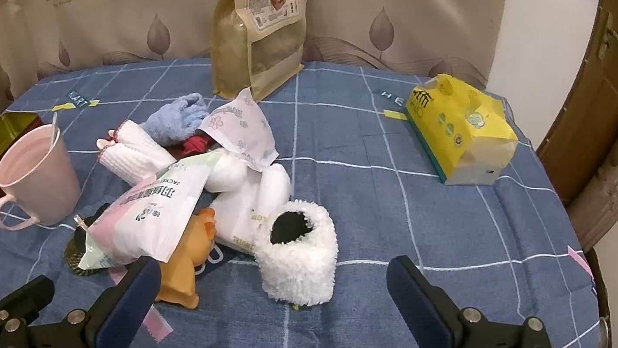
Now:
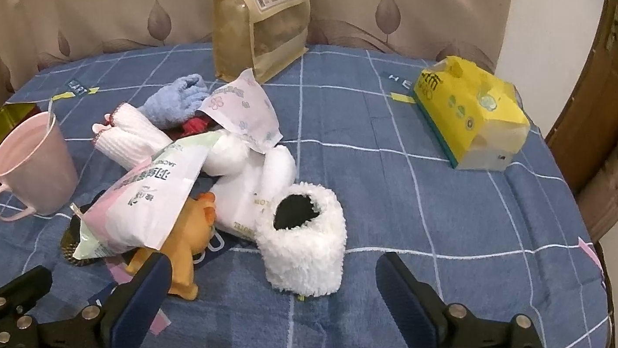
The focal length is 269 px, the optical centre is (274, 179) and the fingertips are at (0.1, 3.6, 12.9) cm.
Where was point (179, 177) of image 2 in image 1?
[183, 195]
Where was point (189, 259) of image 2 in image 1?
[191, 271]
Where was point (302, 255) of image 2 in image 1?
[296, 268]
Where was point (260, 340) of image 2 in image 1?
[257, 346]
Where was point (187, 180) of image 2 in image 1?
[191, 198]
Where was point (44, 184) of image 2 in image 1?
[48, 195]
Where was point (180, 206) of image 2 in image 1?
[184, 223]
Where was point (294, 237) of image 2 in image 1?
[289, 251]
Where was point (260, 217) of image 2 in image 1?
[258, 232]
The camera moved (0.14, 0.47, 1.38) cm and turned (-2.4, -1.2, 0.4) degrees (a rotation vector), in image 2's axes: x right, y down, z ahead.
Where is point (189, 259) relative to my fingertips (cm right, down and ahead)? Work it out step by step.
In image 1: (191, 271)
Lens distortion: too large to triangulate
Depth ≈ 16.4 cm
Right of the camera ≈ -5.6 cm
Down from the camera ≈ 5.2 cm
From the fingertips = (right, down, depth) - fingertips = (-5.6, 5.2, 16.4) - (0.1, 3.6, 12.9) = (-5.7, 1.6, 3.5) cm
Between the fingers? no
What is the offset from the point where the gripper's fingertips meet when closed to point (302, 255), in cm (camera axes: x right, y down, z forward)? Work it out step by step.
In image 1: (296, 268)
Lens distortion: small
Without the rotation = (296, 268) rotated by (2.4, 1.2, -0.4) degrees = (302, 256)
Shift in y = 256 - 255 = 1 px, too small to triangulate
Depth ≈ 15.5 cm
Right of the camera = (x - centre x) * depth / focal length = (302 - 274) * 15.5 / 269 = 1.6 cm
Down from the camera = (y - centre y) * depth / focal length = (255 - 179) * 15.5 / 269 = 4.4 cm
From the fingertips = (right, down, depth) - fingertips = (1.6, 4.4, 15.5) - (0.1, 3.6, 12.9) = (1.5, 0.8, 2.6) cm
Between the fingers? no
